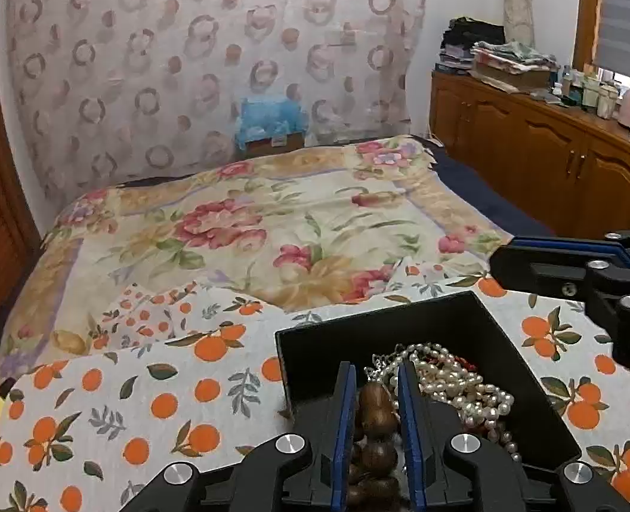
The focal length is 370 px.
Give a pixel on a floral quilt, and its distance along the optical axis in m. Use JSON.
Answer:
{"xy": [271, 228], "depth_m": 0.960}

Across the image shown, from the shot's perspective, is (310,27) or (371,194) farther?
(310,27)

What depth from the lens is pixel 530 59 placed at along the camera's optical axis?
4.182 feet

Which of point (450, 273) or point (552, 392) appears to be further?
point (450, 273)

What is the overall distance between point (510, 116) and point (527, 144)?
0.171 meters

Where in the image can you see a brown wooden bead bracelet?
[379, 413]

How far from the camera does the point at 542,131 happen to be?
126.9cm

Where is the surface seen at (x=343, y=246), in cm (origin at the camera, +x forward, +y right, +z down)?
(86.1, 6.8, -2.3)

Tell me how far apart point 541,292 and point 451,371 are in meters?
0.108

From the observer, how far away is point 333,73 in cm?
183.9

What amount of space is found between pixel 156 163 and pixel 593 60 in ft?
7.777

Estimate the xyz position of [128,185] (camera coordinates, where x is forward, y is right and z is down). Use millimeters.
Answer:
(1244, -711, -269)

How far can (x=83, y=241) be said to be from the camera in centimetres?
95.7

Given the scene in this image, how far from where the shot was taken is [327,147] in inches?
53.25

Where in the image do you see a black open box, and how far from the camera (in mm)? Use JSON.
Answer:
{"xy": [534, 384], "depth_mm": 159}

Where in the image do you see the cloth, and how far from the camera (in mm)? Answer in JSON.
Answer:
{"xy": [140, 413], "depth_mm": 225}

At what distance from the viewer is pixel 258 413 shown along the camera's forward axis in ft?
0.733

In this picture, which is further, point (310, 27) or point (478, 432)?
point (310, 27)

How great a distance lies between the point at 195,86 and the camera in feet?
5.600

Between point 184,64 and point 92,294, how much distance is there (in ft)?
4.497

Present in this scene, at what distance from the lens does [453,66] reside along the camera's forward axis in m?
1.812
